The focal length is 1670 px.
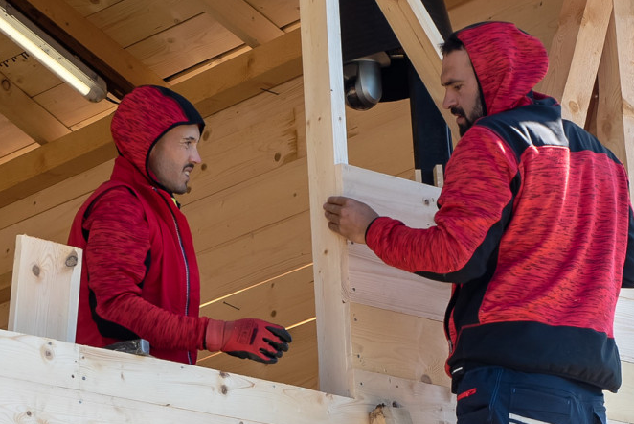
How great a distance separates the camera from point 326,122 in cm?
457

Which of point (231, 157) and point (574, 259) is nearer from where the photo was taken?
point (574, 259)

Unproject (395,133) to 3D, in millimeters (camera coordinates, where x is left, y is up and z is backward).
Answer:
(-312, 311, -6695)

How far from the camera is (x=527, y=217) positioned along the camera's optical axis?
13.3 ft

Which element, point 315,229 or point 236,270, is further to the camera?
point 236,270

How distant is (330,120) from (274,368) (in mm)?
2643

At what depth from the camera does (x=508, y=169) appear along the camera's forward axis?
13.1 feet

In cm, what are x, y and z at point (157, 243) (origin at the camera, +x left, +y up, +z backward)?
(44, -9, -460)

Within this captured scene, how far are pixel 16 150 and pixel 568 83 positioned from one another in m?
3.43

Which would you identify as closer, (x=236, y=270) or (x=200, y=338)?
(x=200, y=338)

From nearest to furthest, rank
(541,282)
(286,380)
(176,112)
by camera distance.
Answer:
(541,282), (176,112), (286,380)

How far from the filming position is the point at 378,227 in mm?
4142

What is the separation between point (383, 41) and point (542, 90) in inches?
25.5

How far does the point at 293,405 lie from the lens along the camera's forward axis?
4165 millimetres

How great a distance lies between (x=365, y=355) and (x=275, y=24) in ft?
9.60

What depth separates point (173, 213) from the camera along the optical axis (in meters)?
4.76

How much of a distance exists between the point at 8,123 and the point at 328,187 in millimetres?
3762

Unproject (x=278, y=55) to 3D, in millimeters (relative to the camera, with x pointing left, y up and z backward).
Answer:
(160, 648, -6992)

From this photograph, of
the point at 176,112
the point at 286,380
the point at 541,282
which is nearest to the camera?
the point at 541,282

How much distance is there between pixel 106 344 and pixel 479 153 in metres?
1.17

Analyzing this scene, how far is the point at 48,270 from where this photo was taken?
13.0 feet

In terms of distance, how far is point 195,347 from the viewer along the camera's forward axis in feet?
14.1

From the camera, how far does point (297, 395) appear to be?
4.18 m
